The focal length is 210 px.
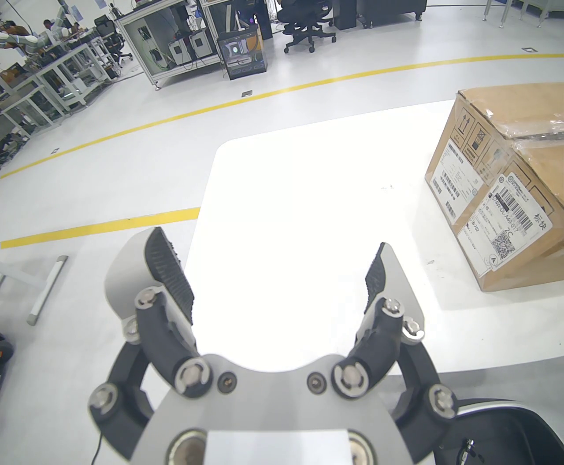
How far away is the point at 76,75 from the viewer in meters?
3.27

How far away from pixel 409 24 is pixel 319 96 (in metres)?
2.18

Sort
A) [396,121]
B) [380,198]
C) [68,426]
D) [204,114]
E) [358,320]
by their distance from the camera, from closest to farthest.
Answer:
[358,320] → [380,198] → [396,121] → [68,426] → [204,114]

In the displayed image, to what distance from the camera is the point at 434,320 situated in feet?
0.91

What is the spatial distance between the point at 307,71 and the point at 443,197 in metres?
2.58

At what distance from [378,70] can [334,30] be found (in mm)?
1658

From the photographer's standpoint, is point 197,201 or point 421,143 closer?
point 421,143

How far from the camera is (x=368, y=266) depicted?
1.110 feet

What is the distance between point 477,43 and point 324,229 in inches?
132.94

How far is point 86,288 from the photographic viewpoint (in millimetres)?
1177

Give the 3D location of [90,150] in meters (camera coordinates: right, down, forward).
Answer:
(-2.107, -0.980, 2.293)

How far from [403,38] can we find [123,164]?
11.277 ft

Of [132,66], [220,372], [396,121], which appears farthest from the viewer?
[132,66]

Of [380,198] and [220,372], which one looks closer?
[220,372]

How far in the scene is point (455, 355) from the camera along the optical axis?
250 mm

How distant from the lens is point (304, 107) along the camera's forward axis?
1.85 m

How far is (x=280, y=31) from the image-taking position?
3.34 meters

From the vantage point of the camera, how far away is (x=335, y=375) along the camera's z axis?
5.7 centimetres

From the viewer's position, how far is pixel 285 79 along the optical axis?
7.393ft

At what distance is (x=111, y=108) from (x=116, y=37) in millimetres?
2434

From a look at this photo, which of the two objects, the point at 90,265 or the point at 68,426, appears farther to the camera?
the point at 90,265

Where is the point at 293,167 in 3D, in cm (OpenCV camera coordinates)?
(4.7, -16.3, 50.6)

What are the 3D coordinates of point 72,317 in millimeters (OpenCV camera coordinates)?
(-1104, 452, 1080)
